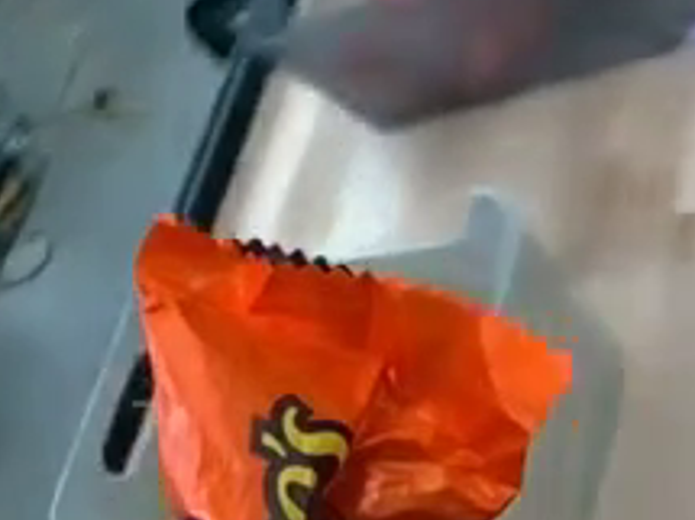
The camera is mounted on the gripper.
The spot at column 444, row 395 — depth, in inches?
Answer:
4.2 in
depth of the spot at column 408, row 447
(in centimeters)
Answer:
10.5 cm
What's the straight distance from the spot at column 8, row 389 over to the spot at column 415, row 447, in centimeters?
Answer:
258.5 cm
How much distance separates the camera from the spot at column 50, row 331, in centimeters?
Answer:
253.0 cm
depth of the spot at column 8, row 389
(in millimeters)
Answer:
2525 mm
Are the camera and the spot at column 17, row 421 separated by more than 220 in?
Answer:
no
